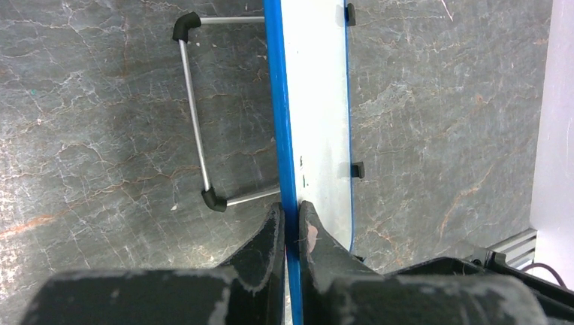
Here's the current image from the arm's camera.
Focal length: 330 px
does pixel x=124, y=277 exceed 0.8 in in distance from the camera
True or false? true
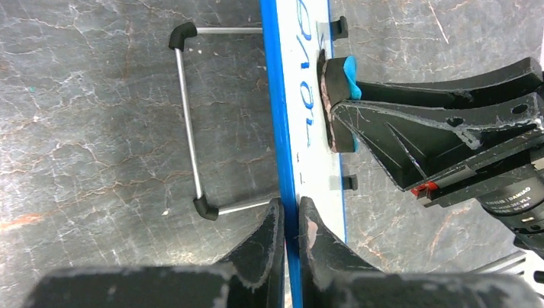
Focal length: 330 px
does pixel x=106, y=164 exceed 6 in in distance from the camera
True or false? true
